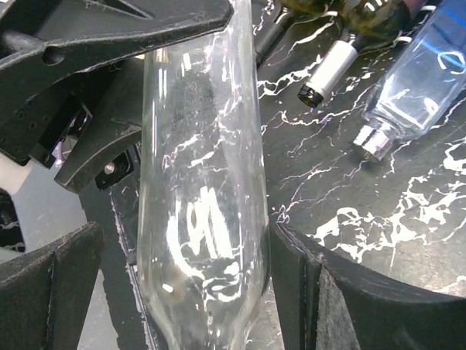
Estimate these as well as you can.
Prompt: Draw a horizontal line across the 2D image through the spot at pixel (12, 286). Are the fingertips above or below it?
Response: The fingertips appear above the spot at pixel (12, 286) in the 2D image.

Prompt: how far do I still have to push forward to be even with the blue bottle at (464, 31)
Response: 20.2 centimeters.

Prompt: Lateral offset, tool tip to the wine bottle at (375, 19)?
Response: I'd say 18.5 centimeters right.

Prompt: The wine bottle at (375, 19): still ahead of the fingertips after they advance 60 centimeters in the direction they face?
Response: nope

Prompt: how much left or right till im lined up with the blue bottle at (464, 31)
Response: It comes to 23.5 centimeters right.

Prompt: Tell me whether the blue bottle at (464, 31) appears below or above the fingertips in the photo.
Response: The blue bottle at (464, 31) appears above the fingertips in the photo.

